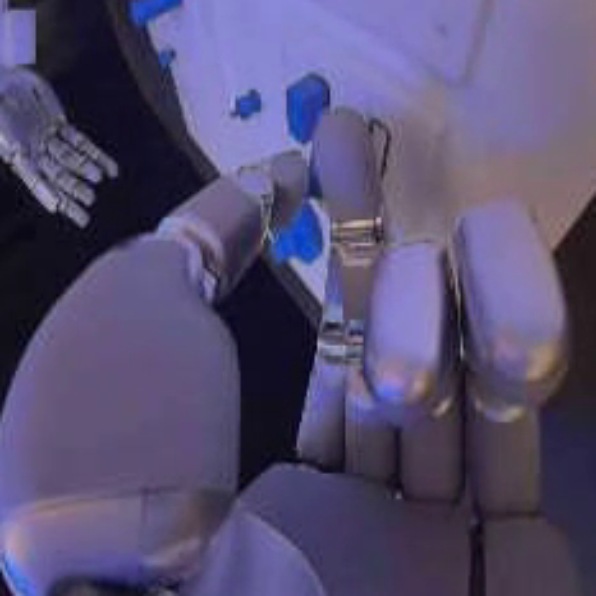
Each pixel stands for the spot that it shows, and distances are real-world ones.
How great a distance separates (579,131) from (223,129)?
27.8 cm

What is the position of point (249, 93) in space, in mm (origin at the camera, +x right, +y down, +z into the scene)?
(-31, -107, 209)

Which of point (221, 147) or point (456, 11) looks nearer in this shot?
point (456, 11)

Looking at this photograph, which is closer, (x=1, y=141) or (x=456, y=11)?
(x=456, y=11)

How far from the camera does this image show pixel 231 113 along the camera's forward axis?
211 mm

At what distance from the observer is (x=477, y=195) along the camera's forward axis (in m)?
0.116

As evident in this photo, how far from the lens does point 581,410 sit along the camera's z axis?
12.7 cm

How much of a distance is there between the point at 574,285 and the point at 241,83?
21.2 cm

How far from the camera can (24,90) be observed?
0.283 m

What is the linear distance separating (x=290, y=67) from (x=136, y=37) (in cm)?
38.9

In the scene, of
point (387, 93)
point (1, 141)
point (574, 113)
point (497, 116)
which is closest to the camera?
point (574, 113)

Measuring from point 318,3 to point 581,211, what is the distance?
0.382 ft

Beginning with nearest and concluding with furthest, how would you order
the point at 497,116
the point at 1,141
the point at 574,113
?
the point at 574,113 → the point at 497,116 → the point at 1,141

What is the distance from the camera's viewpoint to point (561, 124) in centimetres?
7.8

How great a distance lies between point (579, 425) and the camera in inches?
5.19

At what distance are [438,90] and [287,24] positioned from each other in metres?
0.083

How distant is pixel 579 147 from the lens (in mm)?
77

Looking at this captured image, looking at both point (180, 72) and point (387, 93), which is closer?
point (387, 93)

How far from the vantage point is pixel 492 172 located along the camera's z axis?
106 mm

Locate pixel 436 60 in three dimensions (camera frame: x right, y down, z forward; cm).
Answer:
(4.5, -6.1, 9.7)

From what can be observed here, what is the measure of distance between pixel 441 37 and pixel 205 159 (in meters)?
0.368

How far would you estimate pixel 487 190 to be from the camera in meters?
0.111

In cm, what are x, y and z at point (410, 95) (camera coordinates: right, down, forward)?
(4.2, -5.8, 11.4)
